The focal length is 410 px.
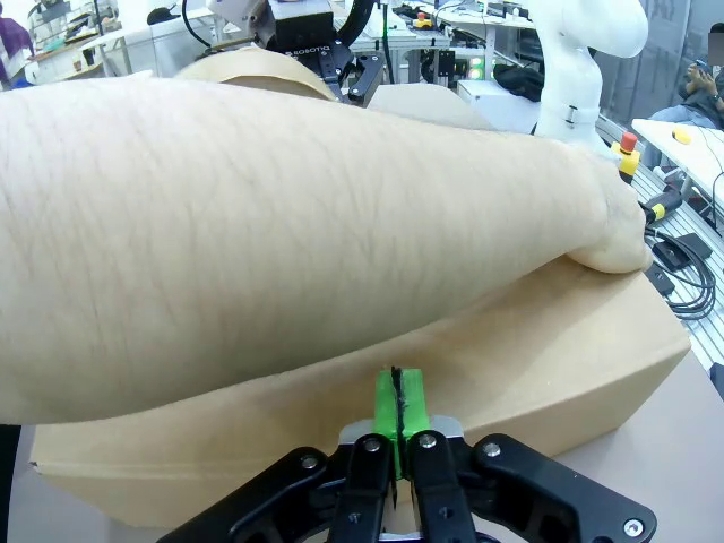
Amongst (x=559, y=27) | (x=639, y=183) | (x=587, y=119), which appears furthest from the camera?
(x=639, y=183)

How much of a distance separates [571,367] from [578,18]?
0.605 meters

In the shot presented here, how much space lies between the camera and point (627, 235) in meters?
0.193

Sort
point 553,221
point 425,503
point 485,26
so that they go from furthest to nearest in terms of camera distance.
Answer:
point 485,26 → point 553,221 → point 425,503

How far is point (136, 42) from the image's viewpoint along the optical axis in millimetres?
2610

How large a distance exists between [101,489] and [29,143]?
0.541ft

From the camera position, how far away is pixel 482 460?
0.301 ft

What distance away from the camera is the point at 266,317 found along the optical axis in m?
0.091

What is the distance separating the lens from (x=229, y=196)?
0.265 feet

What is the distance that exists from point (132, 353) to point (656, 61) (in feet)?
12.647

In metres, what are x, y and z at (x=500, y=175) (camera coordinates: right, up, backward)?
(0.046, 0.033, -0.126)

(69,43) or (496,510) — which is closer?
(496,510)

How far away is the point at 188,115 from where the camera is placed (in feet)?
0.263

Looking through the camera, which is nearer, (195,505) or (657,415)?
(195,505)

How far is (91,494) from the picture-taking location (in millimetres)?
153

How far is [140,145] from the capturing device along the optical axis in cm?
7.3

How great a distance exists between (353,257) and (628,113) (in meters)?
3.881

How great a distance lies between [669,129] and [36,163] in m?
1.259

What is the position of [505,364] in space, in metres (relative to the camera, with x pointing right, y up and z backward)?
(0.067, -0.041, -0.177)

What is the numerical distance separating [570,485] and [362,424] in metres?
0.062

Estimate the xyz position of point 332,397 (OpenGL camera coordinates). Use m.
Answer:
(-0.012, -0.052, -0.169)

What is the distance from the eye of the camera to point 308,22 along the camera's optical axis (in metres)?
0.292

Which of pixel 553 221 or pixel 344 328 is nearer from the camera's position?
pixel 344 328
